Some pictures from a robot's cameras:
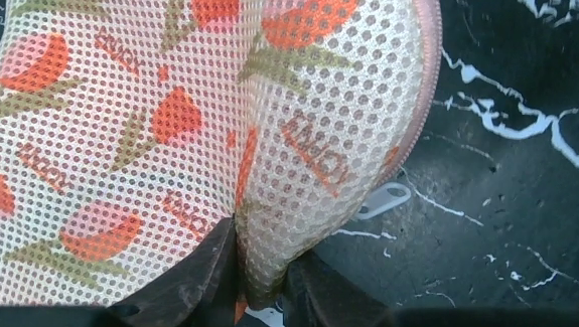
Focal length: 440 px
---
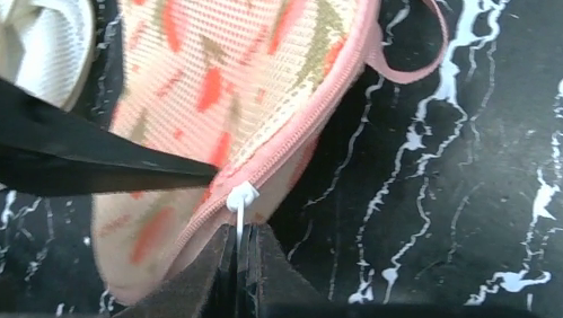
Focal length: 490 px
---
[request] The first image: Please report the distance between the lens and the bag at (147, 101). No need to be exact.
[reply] 168 millimeters
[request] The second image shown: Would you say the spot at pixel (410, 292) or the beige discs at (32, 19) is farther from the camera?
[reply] the beige discs at (32, 19)
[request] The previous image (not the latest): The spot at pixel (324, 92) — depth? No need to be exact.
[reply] 100 millimeters
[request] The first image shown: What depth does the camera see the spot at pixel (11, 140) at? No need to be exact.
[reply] 164 millimeters
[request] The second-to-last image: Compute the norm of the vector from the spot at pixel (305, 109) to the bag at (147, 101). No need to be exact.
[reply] 89 millimeters
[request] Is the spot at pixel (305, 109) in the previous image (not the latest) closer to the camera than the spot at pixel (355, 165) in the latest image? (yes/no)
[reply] yes
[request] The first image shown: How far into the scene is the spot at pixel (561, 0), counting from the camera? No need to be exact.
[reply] 192 millimeters
